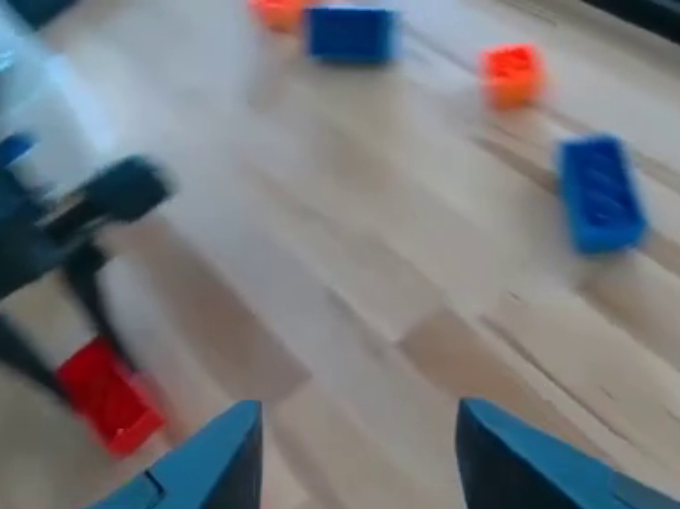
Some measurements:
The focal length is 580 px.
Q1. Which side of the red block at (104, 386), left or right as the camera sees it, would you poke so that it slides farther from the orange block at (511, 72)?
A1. right

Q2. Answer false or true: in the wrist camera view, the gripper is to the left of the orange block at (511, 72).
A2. true

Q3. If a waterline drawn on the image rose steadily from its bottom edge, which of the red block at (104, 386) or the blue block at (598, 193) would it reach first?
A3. the red block

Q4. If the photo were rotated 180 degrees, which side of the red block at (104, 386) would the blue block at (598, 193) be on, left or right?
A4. left

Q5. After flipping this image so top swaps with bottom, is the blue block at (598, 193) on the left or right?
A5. right

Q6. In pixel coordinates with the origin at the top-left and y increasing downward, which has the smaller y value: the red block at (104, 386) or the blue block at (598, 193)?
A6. the blue block

